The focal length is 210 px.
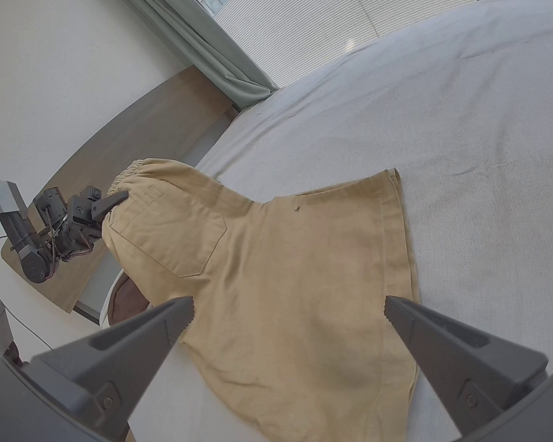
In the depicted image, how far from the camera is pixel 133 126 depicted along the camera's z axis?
861mm

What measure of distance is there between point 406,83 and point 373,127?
5.87 inches

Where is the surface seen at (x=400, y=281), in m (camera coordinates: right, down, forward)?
(0.100, 0.052, 0.153)

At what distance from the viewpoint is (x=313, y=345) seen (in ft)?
0.558

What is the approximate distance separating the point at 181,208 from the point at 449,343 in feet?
1.099

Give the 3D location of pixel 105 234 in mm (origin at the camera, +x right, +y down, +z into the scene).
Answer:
(-233, 24, 241)

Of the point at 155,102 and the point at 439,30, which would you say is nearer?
the point at 439,30

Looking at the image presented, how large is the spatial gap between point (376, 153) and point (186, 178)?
0.299 meters

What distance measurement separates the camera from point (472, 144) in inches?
6.39

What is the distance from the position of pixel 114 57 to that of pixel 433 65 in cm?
144.5

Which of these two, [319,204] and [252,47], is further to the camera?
[252,47]

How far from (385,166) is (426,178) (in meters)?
0.059

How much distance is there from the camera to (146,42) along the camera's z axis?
872 millimetres

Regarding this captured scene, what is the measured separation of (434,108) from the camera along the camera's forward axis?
22.9 cm

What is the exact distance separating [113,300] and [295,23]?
4.687 feet

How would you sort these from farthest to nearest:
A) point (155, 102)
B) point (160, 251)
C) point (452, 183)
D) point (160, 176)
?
point (155, 102) > point (160, 176) > point (160, 251) > point (452, 183)

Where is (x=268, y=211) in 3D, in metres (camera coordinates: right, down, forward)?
(-0.014, -0.015, 0.331)

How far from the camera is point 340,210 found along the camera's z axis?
0.797 ft

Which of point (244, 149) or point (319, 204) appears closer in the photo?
point (319, 204)

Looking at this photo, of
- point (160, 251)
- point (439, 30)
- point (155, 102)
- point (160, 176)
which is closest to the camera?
point (160, 251)

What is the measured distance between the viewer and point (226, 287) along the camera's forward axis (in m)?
0.276

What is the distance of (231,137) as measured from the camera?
901 millimetres

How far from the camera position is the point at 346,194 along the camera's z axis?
0.242 m
